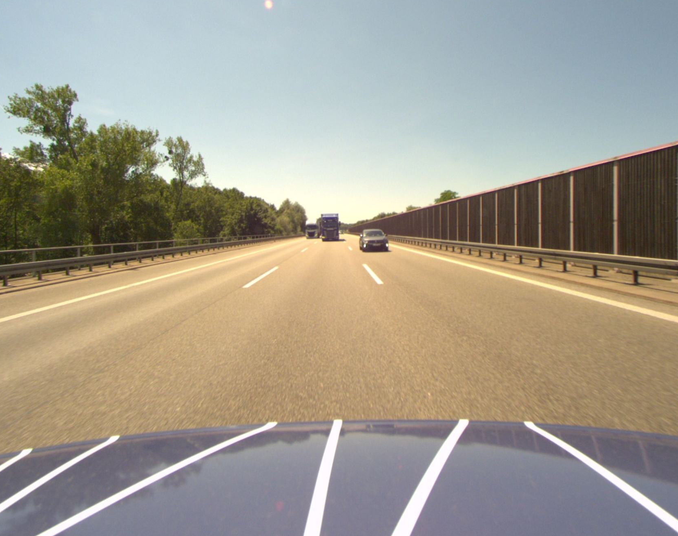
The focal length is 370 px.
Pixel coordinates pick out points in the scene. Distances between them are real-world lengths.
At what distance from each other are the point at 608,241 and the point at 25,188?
8255 centimetres

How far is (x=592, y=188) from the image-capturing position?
453 inches

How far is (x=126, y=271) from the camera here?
16524 millimetres

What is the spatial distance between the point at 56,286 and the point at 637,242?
17581mm

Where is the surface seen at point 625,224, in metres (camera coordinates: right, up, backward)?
(7.98, 1.24, -10.28)

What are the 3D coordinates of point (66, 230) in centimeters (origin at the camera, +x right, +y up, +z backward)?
(-4043, 566, -5487)

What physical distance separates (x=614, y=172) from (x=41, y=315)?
15148 millimetres

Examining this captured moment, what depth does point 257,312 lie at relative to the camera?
787 centimetres

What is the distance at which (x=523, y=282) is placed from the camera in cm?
1087

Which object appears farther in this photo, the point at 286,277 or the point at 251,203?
the point at 251,203

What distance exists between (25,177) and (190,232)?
27.4m

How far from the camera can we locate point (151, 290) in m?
11.4

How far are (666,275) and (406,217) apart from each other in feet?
117

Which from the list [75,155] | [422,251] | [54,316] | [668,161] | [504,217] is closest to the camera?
[54,316]

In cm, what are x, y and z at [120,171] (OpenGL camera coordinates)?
(-3488, 1549, -5811)

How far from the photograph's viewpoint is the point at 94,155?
57161mm

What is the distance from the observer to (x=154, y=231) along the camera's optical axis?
6465 cm

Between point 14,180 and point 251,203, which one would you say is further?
point 251,203

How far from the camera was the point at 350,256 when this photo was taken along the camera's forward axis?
22707mm

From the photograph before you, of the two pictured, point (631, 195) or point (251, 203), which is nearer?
point (631, 195)

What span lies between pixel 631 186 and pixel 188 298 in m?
12.3

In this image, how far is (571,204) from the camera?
498 inches

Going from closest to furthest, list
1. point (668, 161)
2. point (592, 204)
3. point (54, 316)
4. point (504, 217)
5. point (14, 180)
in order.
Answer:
1. point (54, 316)
2. point (668, 161)
3. point (592, 204)
4. point (504, 217)
5. point (14, 180)
